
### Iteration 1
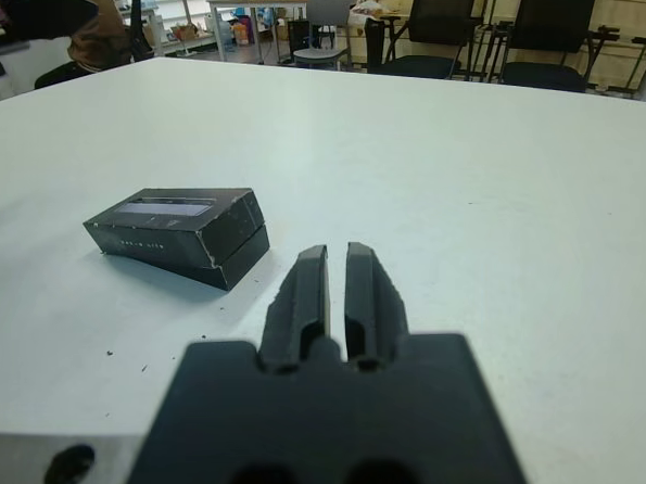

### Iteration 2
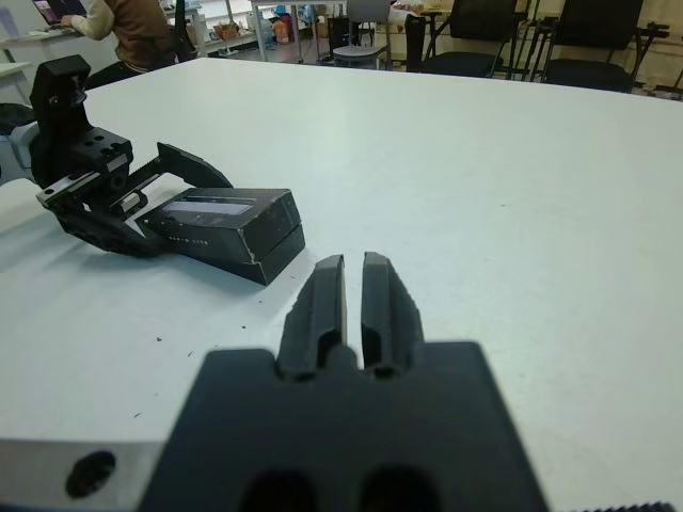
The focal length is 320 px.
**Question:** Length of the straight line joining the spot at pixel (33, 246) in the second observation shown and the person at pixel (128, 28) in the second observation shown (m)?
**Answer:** I'd say 2.035 metres.

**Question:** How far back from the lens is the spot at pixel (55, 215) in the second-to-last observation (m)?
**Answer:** About 0.273 metres.

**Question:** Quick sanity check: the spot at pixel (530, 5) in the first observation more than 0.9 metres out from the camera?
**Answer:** Yes.

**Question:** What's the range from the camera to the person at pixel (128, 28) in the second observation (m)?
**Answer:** Close to 1.583 metres.

